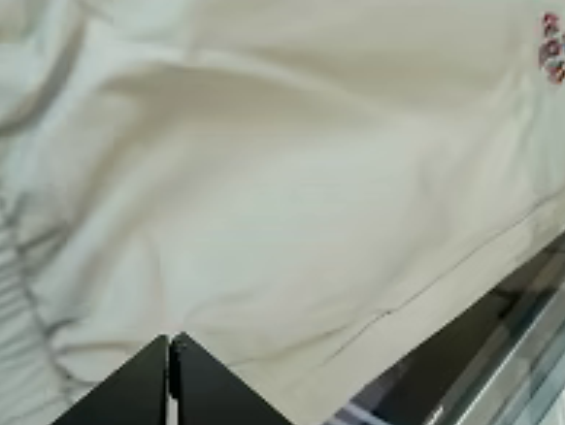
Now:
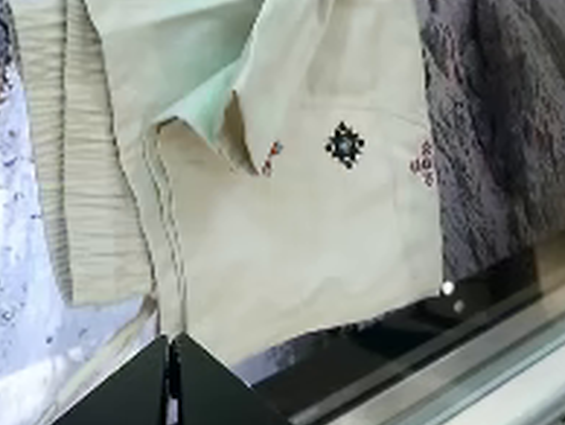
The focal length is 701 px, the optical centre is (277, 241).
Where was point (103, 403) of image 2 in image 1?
on the gripper
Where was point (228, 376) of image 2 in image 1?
on the gripper
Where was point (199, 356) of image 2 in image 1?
on the gripper
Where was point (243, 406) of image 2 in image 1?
on the gripper
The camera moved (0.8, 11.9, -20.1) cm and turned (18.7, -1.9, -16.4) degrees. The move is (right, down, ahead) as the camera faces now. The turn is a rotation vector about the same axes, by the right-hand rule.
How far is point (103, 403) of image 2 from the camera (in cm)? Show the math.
In image 1: it moves with the camera, so can't triangulate
Depth ≈ 12.1 cm
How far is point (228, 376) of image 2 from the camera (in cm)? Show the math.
In image 1: it moves with the camera, so can't triangulate
Depth ≈ 13.4 cm
